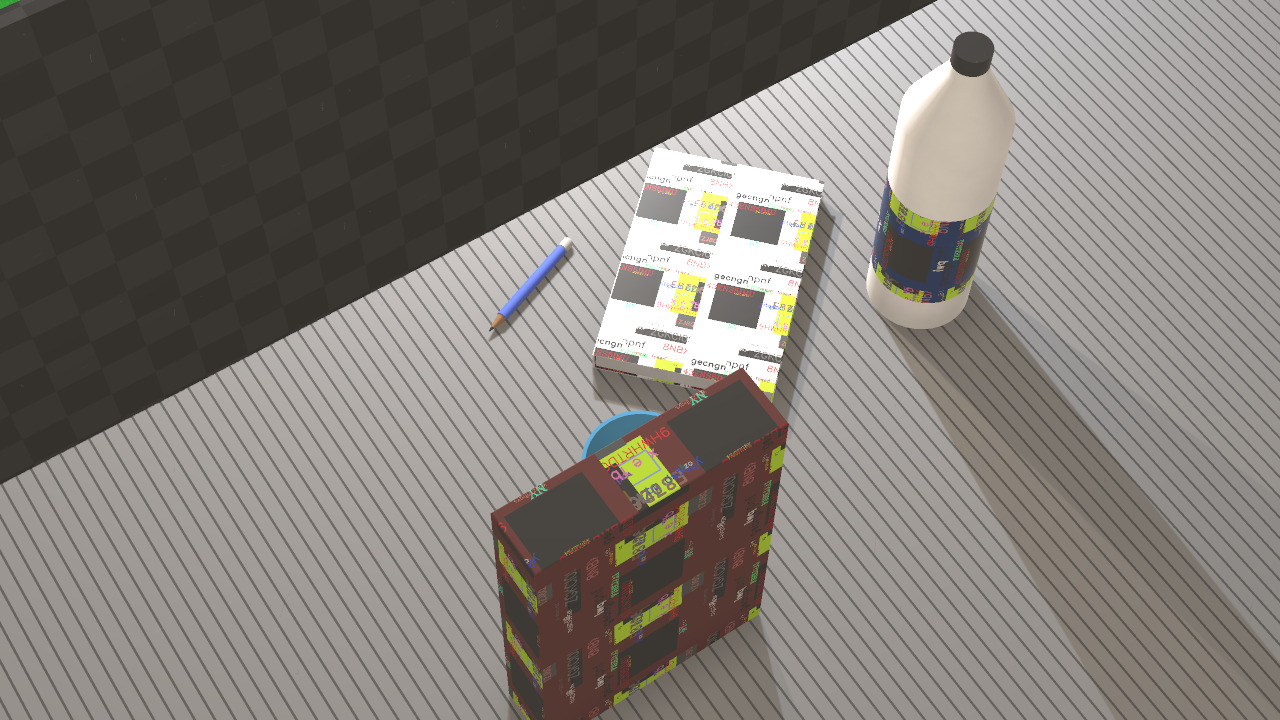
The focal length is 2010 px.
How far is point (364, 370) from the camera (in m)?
1.677
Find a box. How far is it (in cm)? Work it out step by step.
Location: (639, 552)
Opposite edges: (503, 638), (780, 477)
Size in pixels = √((780 - 503)² + (638 - 477)²) = 320 px
Actual size ≈ 22.6 cm
Distance from the camera = focal length · actual size / size in pixels = 2010 · 22.6 / 320 = 142.0 cm
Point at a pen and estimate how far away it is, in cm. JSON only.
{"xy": [532, 282], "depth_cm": 171.6}
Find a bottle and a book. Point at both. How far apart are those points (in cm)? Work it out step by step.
Bottle: pixel (940, 188), depth ≈ 154.2 cm
Book: pixel (709, 273), depth ≈ 170.9 cm
Difference across the image ≈ 18.1 cm
Depth difference = 170.9 - 154.2 = 16.7 cm
Distance = √(difference across the image² + depth difference²) = √(18.1² + 16.7²) = 24.6 cm
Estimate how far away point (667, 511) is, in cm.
130.4
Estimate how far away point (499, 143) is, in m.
2.211
